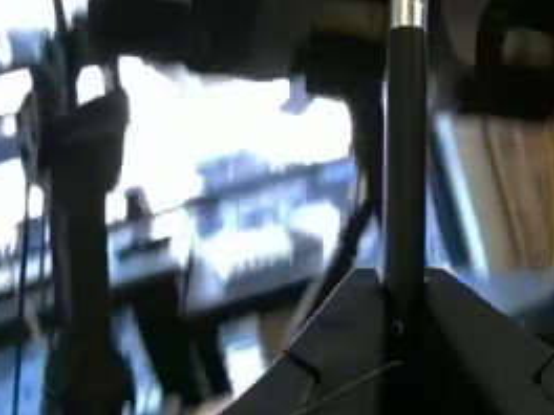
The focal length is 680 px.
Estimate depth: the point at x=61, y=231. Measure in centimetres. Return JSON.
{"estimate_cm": 58.0}
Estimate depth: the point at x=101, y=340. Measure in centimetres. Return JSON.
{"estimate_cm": 64.7}
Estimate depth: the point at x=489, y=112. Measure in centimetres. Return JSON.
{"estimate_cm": 26.2}
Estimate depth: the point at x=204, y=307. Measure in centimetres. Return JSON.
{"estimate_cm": 115.4}
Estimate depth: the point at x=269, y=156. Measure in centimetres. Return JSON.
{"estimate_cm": 358.7}
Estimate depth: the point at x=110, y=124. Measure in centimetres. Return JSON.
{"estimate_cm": 56.2}
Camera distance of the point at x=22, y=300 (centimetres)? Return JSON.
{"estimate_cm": 118.0}
